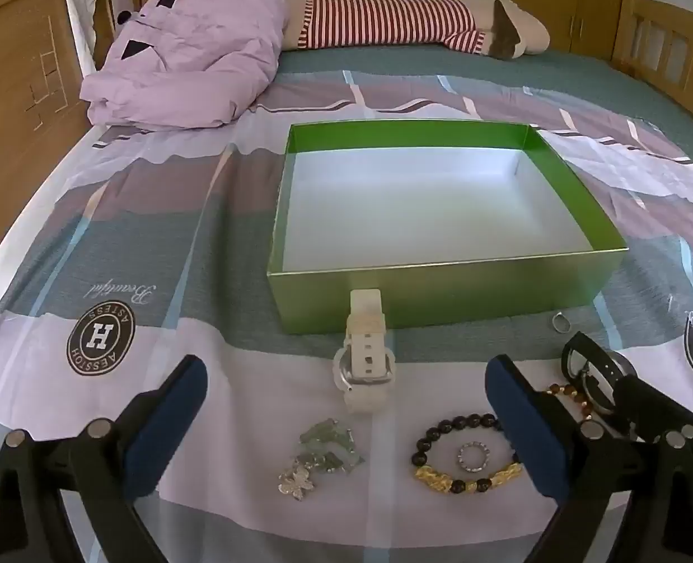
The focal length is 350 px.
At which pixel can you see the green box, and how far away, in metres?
(435,291), 0.224 metres

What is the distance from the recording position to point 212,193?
0.345m

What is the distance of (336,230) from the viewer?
0.330 metres

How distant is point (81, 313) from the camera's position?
0.887ft

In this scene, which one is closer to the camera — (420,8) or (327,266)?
(327,266)

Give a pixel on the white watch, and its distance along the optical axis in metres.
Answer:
(363, 366), 0.185 metres

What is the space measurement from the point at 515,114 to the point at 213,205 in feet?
1.700

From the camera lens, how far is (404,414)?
21.7 cm

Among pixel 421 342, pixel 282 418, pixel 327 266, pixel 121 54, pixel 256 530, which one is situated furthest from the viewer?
pixel 121 54

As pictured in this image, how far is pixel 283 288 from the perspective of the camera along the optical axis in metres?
0.214

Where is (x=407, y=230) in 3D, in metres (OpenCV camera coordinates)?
(0.059, -0.049, 0.326)

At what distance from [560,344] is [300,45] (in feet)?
3.105

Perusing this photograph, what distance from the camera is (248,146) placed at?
1.437ft

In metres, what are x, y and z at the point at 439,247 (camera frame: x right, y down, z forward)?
(0.087, -0.032, 0.312)

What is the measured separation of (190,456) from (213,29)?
0.648 metres

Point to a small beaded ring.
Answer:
(474, 456)

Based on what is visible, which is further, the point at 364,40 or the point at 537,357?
the point at 364,40

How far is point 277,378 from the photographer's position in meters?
0.237

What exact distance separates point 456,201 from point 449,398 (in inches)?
8.61

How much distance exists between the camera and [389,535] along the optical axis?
166 millimetres

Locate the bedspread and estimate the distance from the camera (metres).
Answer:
[65, 252], 0.327 metres
